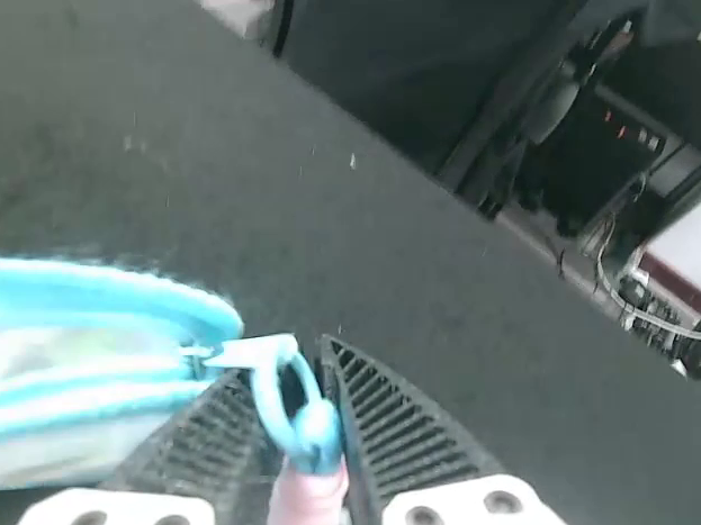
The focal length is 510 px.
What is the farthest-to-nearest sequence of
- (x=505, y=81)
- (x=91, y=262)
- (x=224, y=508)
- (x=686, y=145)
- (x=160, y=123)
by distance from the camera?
(x=686, y=145)
(x=505, y=81)
(x=160, y=123)
(x=91, y=262)
(x=224, y=508)

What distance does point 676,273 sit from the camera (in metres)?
1.622

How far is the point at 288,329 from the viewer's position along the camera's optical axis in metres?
0.336

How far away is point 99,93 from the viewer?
40.7 cm

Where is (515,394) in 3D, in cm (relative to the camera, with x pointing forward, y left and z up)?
(36.0, -11.6, -9.2)

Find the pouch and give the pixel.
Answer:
(90, 344)

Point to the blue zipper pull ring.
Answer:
(291,401)

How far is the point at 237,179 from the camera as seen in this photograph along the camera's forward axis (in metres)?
0.398

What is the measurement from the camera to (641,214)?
1477mm

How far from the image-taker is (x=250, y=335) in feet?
1.069

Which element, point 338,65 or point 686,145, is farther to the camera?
point 686,145

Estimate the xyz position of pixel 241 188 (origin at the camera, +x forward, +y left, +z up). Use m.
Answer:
(0.393, 0.084, 0.057)

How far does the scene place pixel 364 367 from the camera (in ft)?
0.388

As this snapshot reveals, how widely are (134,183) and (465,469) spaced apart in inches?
13.51

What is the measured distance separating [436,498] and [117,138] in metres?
0.384

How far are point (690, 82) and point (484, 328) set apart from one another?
110.5 cm

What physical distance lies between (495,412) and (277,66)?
0.366 meters

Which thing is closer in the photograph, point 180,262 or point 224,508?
point 224,508

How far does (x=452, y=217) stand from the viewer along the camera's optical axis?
443 mm
